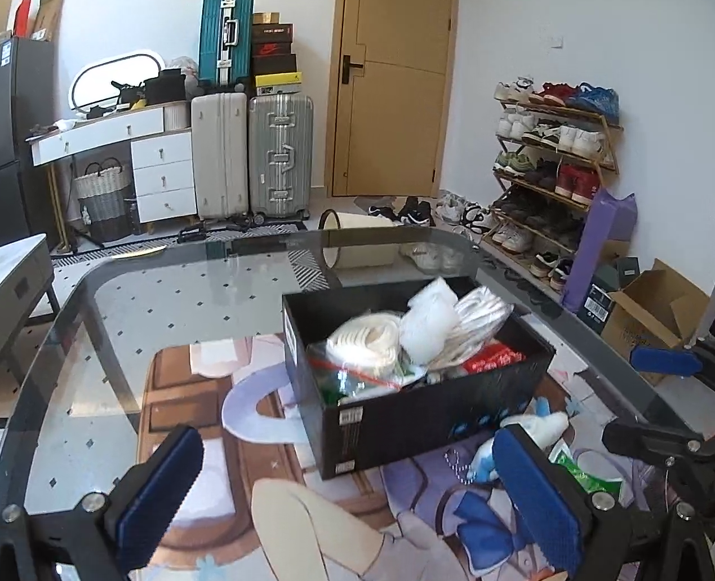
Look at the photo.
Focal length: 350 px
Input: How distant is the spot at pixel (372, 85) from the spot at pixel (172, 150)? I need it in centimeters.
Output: 138.0 cm
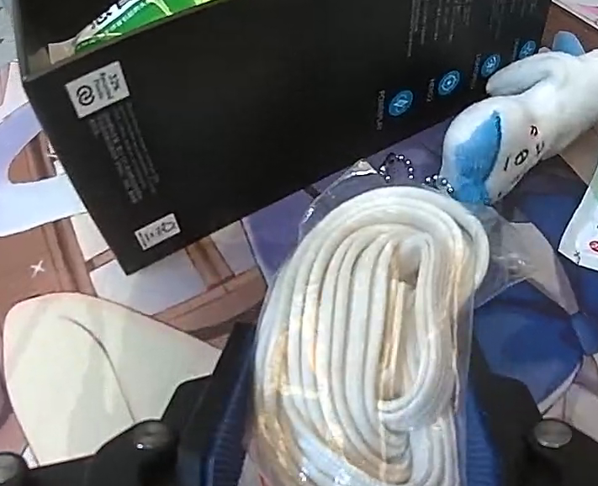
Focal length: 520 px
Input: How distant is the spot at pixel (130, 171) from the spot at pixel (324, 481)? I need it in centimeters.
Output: 8.4 cm
